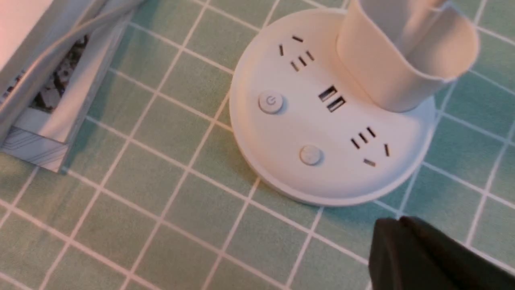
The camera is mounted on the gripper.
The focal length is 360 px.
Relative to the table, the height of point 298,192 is 1.2 in.
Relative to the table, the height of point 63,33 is 0.8 in.
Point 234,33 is 0.0 in above the table.
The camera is 9.9 in above the table.
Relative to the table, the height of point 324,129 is 1.2 in.
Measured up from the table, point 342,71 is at 1.2 in.
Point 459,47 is 3.2 in above the table.
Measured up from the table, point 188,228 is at 0.0 in.
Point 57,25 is 1.0 in above the table.
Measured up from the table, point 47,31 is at 1.2 in.
